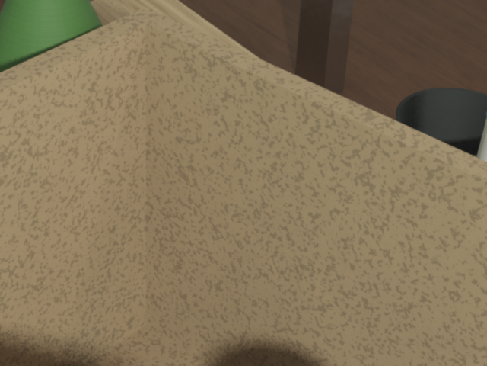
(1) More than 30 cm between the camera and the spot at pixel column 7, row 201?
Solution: yes
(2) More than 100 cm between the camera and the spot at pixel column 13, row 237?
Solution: no
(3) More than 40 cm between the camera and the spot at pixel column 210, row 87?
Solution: yes
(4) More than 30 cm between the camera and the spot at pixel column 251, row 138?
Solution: yes
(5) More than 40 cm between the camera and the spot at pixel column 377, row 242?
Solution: yes
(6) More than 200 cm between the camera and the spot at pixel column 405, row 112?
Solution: no
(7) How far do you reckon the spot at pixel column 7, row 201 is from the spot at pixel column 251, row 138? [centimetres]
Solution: 13.1 cm
